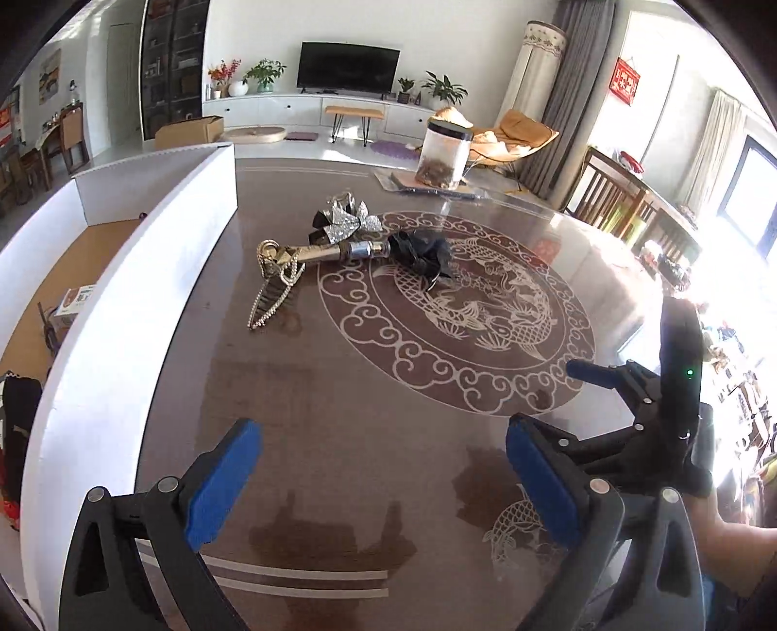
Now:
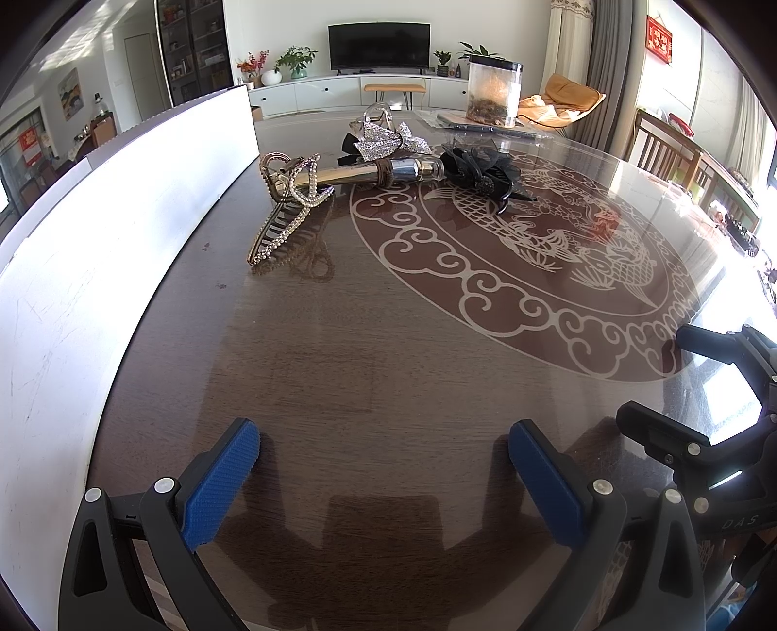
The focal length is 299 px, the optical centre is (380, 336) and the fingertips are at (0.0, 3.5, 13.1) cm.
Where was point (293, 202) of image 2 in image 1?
[278, 279]
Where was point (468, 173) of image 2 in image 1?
[408, 254]
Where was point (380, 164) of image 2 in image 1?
[342, 246]
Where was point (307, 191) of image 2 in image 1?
[289, 273]
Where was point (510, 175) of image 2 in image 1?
[440, 258]
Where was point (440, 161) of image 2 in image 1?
[387, 242]
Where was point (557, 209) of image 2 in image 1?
[476, 281]
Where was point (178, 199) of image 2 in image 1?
[183, 263]
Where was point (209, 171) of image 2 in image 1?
[205, 232]
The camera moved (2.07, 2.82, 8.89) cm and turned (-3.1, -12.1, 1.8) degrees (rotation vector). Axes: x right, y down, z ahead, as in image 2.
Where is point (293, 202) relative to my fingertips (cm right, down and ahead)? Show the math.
Match in image 1: (278, 279)
Lens distortion: too large to triangulate
Estimated depth ≈ 19.1 cm
Right of the camera ≈ -6.2 cm
Down from the camera ≈ -9.5 cm
Offset = (right, down, depth) − fingertips = (-6.2, -9.5, 19.1) − (0.0, 3.5, 13.1) = (-6.2, -13.0, 6.0) cm
Between the fingers? no
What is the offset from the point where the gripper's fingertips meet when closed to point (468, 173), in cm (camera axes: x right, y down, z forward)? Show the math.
Match in image 1: (408, 254)
Lens distortion: too large to triangulate
Estimated depth ≈ 21.7 cm
Right of the camera ≈ 7.4 cm
Down from the camera ≈ -13.8 cm
Offset = (right, down, depth) − fingertips = (7.4, -13.8, 21.7) − (0.0, 3.5, 13.1) = (7.4, -17.3, 8.6) cm
Between the fingers? no
